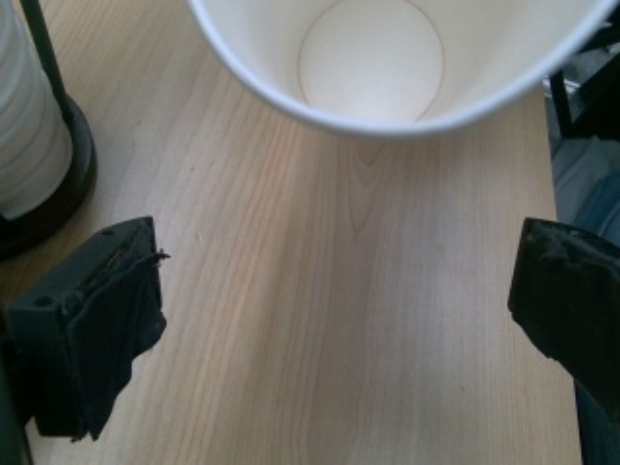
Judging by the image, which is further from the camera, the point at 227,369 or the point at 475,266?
the point at 475,266

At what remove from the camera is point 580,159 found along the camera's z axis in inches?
12.72

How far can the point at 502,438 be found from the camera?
0.667 ft

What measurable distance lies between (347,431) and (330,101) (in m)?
0.141

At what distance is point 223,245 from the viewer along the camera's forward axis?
0.689 ft

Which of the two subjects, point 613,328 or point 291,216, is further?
point 291,216

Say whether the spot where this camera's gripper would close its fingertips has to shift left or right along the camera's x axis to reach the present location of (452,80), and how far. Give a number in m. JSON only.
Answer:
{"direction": "right", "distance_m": 0.040}

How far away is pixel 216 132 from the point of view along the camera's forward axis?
0.236 m

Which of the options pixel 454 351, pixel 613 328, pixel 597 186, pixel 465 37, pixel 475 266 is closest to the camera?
pixel 613 328

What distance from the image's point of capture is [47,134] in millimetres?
172

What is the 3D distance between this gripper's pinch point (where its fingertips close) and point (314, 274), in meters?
0.102

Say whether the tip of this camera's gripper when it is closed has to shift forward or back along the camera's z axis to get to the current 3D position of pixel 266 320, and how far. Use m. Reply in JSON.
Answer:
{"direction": "forward", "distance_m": 0.086}

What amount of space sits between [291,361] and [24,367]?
0.146 m

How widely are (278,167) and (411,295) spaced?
10.0 cm

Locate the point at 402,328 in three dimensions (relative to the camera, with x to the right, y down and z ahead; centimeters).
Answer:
(4.6, 4.8, 21.4)

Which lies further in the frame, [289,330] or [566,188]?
[566,188]

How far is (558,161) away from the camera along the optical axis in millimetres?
323

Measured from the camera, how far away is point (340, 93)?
14.3cm

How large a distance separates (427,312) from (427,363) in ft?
0.084

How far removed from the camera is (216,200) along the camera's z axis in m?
0.219

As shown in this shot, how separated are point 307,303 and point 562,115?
26.4 centimetres

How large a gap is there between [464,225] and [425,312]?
0.201ft

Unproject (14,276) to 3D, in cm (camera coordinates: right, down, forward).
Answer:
(-13.2, 1.9, 18.1)

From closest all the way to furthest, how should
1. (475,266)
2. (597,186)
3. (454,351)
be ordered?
(454,351) → (475,266) → (597,186)

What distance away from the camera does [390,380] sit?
7.96 inches

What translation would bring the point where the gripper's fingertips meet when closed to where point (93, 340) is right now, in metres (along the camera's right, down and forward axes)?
(-0.040, 0.010, -0.048)

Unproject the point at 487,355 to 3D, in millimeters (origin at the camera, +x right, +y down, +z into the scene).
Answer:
(91, 63, 219)
